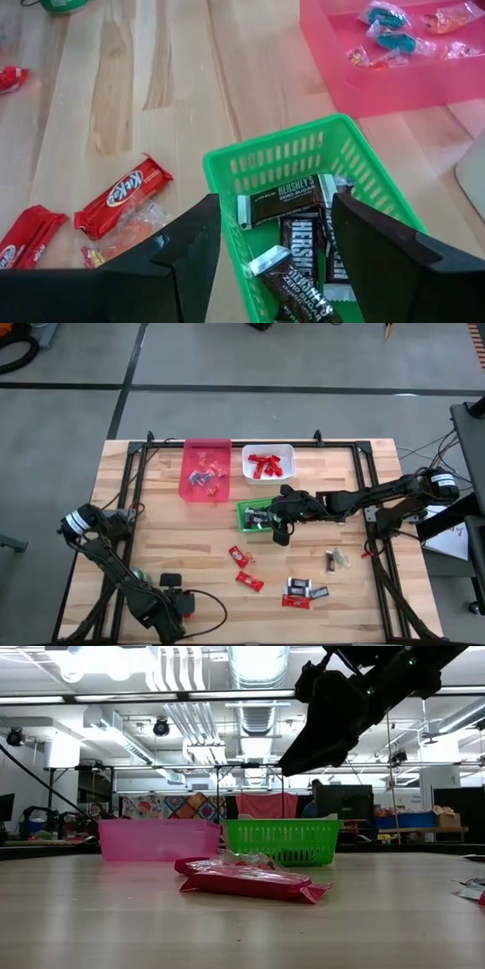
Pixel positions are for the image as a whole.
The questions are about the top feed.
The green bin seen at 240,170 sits 114 mm from the gripper's fingertips.
